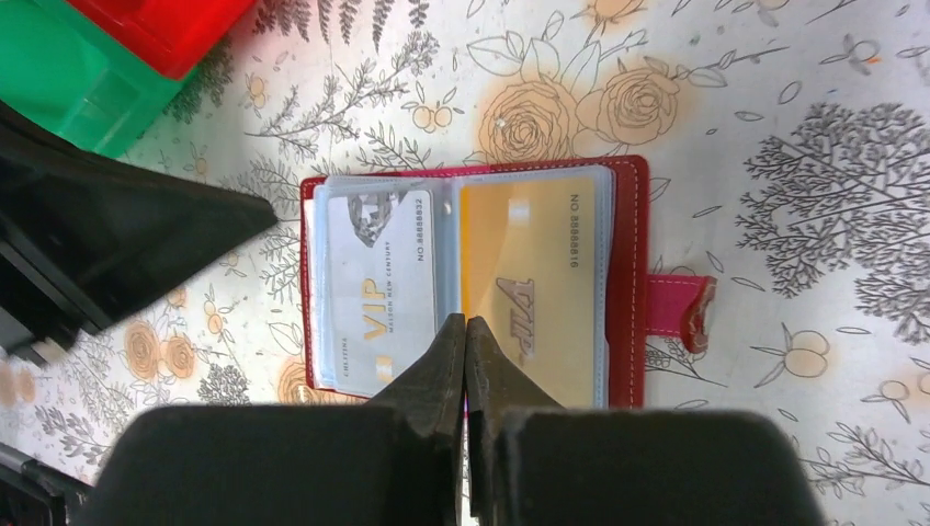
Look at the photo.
1. Estimate how much forward motion is left before the fingertips draw level with the card holder at <624, 169>. A rough figure will do.
2 inches
2. From the wrist camera view, is the gold card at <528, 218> on the gripper's left side? (Y/N)
N
3. aligned with the card holder at <624, 169> within 1 inch? (Y/N)
N
4. please estimate depth for the gold card
A rough figure will do.
7 inches
